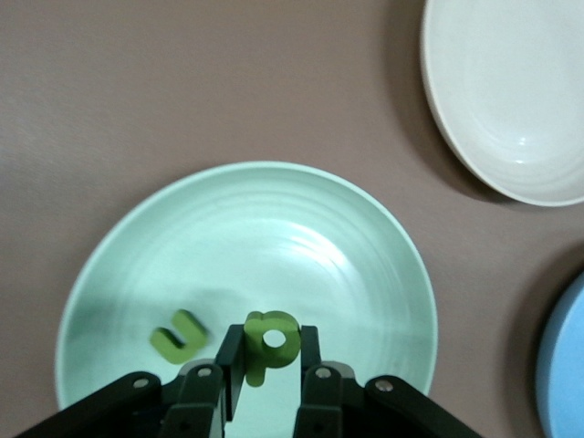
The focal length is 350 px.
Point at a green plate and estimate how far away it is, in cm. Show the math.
Position in the image: (240, 239)
Endpoints: (73, 288), (426, 274)
Span in the image = √((426 − 73)² + (288 − 274)²) = 353 px
Actual span ≈ 18.1 cm
Depth = focal length × actual span ÷ span in the image = 350 × 18.1 ÷ 353 = 17.9 cm
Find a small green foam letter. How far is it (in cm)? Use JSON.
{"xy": [262, 356], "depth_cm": 15.0}
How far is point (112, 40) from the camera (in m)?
0.185
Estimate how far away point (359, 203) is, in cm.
19.7
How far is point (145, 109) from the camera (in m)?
0.190
